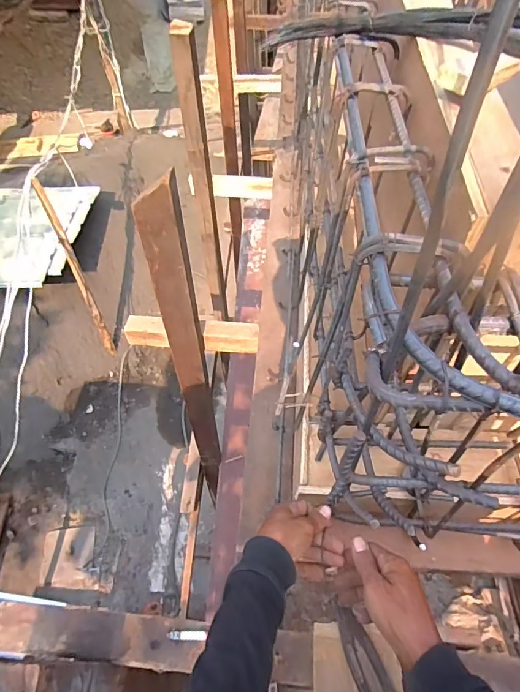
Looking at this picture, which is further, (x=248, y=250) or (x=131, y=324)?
(x=248, y=250)

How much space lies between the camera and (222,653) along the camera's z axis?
1.152ft

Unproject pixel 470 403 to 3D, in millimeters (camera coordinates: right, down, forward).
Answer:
(148, 40, 303)

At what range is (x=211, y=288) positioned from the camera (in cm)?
169.0

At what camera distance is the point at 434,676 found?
1.233ft

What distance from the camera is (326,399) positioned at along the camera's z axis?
637 millimetres

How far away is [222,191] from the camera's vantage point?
1425mm

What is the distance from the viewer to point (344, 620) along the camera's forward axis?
1.706 feet

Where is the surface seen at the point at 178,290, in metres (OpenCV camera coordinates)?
(-0.157, -0.107, 0.831)

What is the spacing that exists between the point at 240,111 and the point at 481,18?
216.0 centimetres

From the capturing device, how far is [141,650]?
518 millimetres

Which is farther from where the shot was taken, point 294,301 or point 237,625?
point 294,301

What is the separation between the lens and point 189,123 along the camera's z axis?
3.816 feet

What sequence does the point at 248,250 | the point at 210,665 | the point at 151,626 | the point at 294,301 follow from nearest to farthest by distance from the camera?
the point at 210,665 → the point at 151,626 → the point at 294,301 → the point at 248,250

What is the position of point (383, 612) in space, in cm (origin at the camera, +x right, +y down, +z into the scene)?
(11.9, 25.7, 41.5)

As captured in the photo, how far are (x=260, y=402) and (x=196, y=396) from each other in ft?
1.339

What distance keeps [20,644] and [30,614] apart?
31mm

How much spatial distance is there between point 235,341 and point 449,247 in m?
0.711

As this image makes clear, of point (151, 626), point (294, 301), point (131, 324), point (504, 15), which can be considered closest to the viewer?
point (504, 15)

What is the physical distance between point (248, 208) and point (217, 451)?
4.334ft

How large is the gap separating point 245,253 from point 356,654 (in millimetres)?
1811

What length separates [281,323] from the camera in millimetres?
914

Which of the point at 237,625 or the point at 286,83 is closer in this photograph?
the point at 237,625
